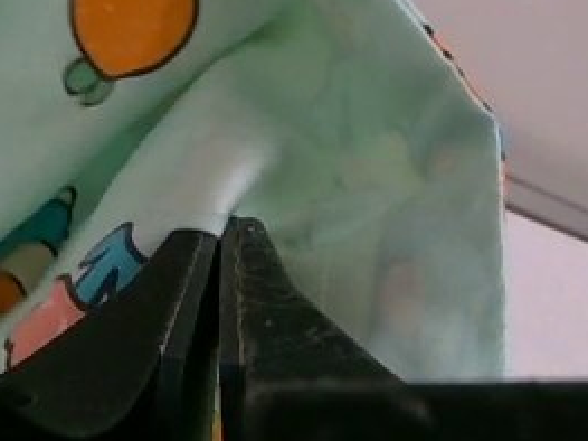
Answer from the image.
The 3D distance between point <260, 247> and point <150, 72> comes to 0.043 m.
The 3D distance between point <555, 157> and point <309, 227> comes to 0.577 m.
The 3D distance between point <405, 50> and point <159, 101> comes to 0.043 m.
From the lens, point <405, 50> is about 0.148 m away.
